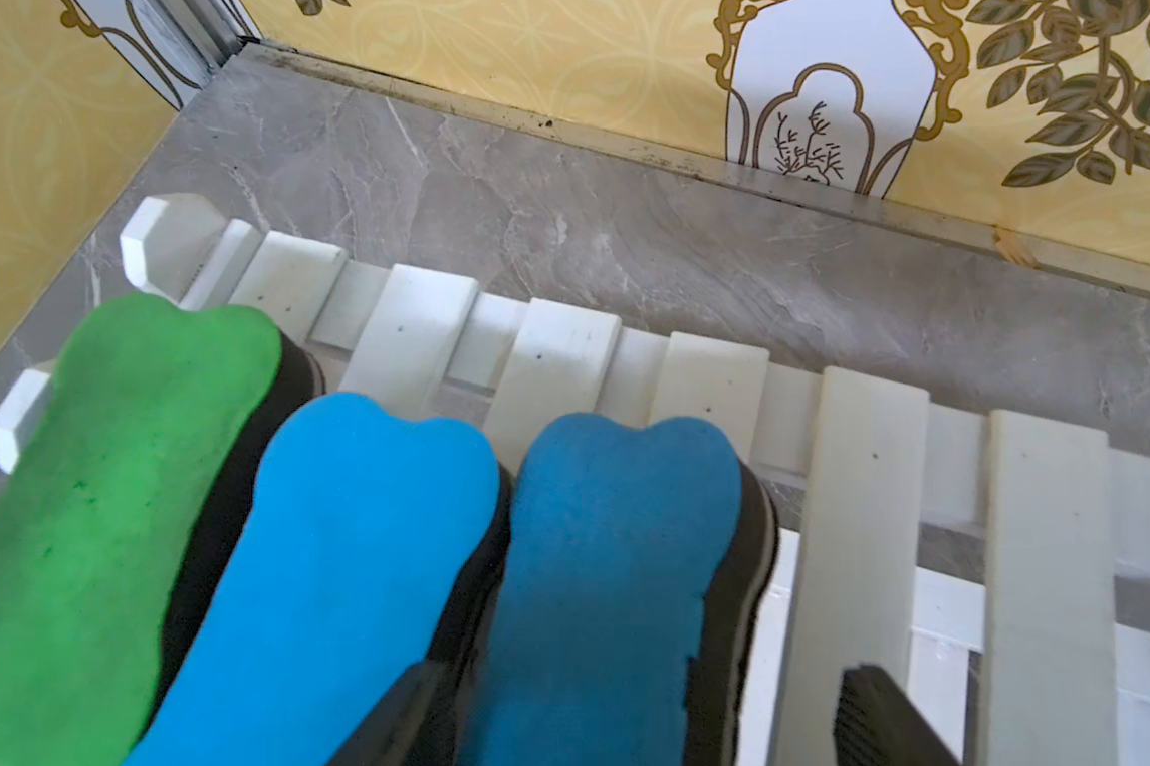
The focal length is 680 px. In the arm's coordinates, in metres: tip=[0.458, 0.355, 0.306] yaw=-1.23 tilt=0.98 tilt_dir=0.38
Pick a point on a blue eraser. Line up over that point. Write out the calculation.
Blue eraser: at (610, 596)
Where the gripper would land: (637, 702)
Error right in the picture ~ -0.003 m
Error up in the picture ~ 0.013 m
Picture right, in the arm's axes = (cos(yaw), sin(yaw)) = (cos(-1.23), sin(-1.23)) = (0.334, -0.942)
Picture up, in the arm's axes = (-sin(yaw), cos(yaw)) = (0.942, 0.334)
Move = error right * picture right + error up * picture up = -0.003 * (0.334, -0.942) + 0.013 * (0.942, 0.334) = (0.011, 0.007) m
Target = tip + move = (0.458, 0.355) + (0.011, 0.007) = (0.469, 0.362) m
Length of the move = sqrt(0.011**2 + 0.007**2) = 0.013 m
Lined up to begin with (within 0.02 m)? 0.013 < 0.02, so yes
